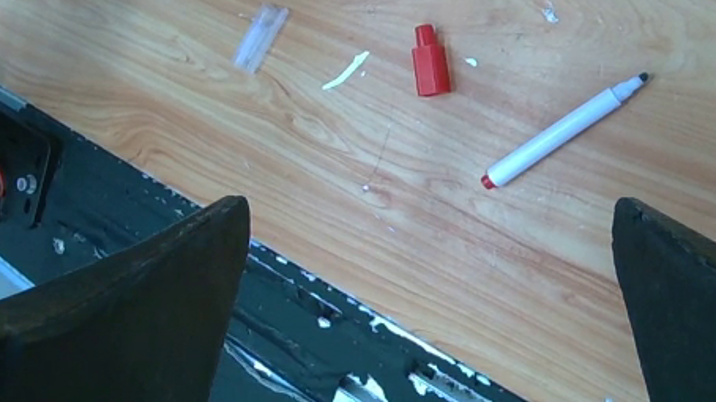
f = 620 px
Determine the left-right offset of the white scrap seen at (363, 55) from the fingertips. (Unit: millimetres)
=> Left by 30 mm
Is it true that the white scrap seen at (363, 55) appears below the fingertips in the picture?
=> No
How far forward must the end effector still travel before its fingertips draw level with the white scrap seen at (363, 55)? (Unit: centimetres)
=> 16 cm
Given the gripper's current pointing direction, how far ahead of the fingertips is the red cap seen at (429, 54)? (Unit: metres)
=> 0.13 m
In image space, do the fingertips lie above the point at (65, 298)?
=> Yes
